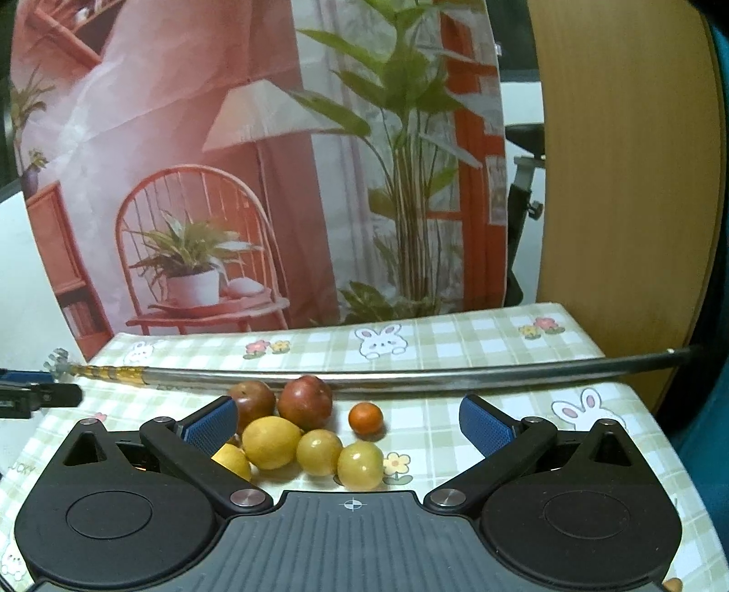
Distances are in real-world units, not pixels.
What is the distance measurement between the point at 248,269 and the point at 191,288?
0.515 feet

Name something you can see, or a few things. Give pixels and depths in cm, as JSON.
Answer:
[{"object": "printed backdrop", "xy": [228, 160], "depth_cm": 59.7}, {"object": "wooden panel", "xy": [624, 182], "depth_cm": 33.5}, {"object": "long metal rod", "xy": [410, 376], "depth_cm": 39.3}]

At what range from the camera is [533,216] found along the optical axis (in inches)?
32.39

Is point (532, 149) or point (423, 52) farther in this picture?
point (532, 149)

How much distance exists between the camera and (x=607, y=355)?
17.57 inches

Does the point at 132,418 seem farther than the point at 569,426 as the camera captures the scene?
Yes

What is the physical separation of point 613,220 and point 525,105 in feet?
2.654

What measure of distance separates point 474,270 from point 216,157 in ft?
1.928

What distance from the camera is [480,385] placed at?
37.8 cm

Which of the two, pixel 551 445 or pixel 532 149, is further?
pixel 532 149

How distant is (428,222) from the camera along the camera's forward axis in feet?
2.169

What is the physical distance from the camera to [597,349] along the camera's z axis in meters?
0.414

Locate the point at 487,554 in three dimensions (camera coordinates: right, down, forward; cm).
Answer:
(2.1, 3.6, 4.0)

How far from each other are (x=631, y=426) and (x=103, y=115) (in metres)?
1.078

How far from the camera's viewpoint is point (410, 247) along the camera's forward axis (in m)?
0.690

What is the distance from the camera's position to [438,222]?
0.660 meters

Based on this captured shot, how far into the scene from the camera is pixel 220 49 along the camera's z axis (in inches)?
18.63

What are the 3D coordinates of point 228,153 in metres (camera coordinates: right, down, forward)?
(-0.242, -0.329, 0.590)
